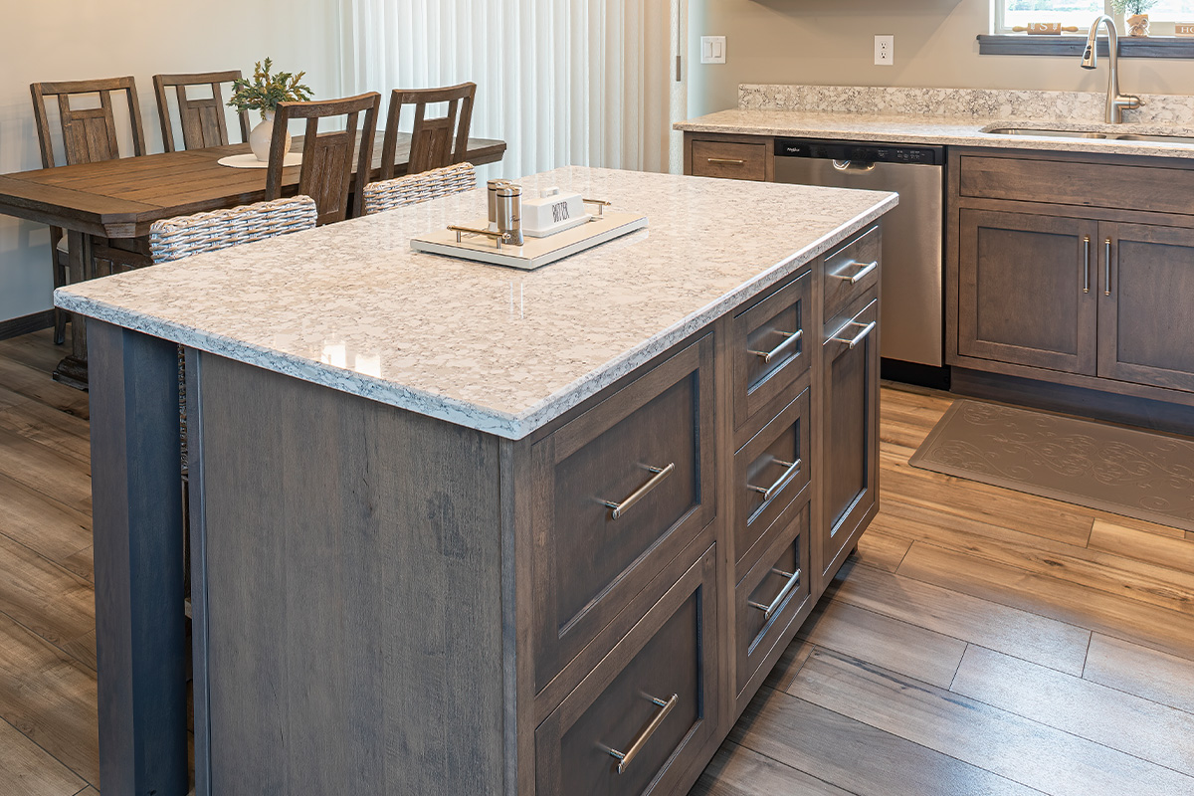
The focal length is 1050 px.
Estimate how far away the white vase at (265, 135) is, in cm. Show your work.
Opposite edges: (265, 113), (289, 151)
True size ~ 16.8 cm
Apparent size = sqrt((289 - 265)**2 + (151 - 113)**2) = 45 px
Distance = focal length * true size / apparent size = 1050 * 16.8 / 45 = 392.0 cm
